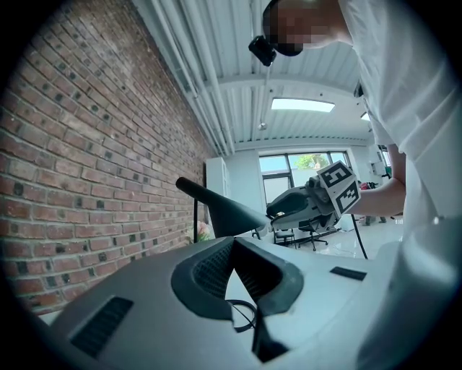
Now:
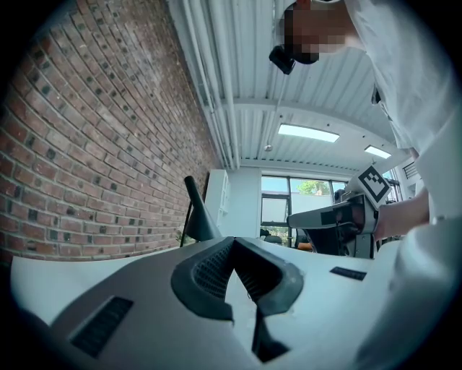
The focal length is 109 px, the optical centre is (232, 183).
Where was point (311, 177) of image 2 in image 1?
[309, 151]
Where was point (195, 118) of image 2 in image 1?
[178, 107]
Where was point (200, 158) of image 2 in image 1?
[192, 149]
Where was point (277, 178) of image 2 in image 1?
[275, 156]
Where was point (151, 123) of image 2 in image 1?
[129, 119]
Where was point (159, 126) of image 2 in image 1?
[138, 121]
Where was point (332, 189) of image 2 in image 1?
[331, 161]
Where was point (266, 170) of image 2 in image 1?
[262, 150]
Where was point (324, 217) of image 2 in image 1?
moved
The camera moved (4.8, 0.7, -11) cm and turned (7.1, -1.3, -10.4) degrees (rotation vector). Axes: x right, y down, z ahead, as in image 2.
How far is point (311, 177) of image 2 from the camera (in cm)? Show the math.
Match in image 1: (309, 151)
Lens distortion: too large to triangulate
Depth ≈ 321.9 cm
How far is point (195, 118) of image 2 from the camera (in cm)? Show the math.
Match in image 1: (178, 107)
Lens distortion: too large to triangulate
Depth ≈ 125.8 cm
